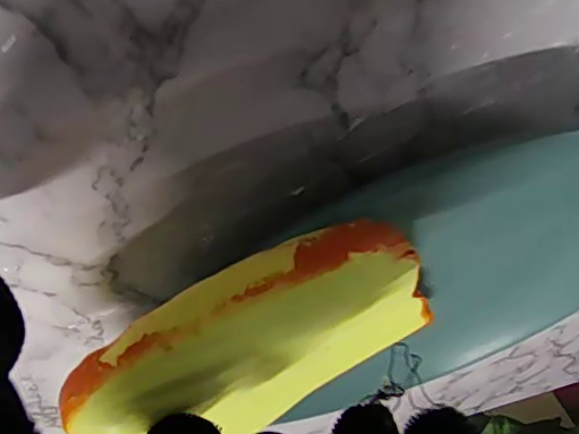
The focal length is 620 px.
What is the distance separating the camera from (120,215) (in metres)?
0.14

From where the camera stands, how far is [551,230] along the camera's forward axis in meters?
0.21

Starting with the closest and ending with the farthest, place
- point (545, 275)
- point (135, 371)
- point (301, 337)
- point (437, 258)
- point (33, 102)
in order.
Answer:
point (33, 102) → point (135, 371) → point (301, 337) → point (437, 258) → point (545, 275)

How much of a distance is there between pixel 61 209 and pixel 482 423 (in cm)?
80.8

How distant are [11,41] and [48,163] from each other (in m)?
0.03

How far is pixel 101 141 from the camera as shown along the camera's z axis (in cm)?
12.0

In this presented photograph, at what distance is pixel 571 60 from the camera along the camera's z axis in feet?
0.52

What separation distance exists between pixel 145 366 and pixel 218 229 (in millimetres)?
45

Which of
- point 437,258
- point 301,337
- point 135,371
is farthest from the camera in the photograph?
point 437,258

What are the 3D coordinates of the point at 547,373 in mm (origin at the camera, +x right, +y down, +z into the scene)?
(189, 118, 487)

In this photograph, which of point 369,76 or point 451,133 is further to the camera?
point 451,133

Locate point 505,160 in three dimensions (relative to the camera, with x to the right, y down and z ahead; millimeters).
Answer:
(46, -12, 148)

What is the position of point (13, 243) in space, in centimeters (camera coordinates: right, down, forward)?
(-6.3, 0.6, 13.4)

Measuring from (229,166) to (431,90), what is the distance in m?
0.05

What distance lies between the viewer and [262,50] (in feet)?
0.39

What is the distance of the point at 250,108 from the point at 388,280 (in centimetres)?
5.4

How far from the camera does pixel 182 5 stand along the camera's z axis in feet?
0.34

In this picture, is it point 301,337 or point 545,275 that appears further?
point 545,275

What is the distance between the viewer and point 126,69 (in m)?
0.11

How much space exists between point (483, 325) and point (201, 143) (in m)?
0.17

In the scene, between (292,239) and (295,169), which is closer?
(292,239)

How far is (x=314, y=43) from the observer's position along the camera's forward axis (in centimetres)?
12.2

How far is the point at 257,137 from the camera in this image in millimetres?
137
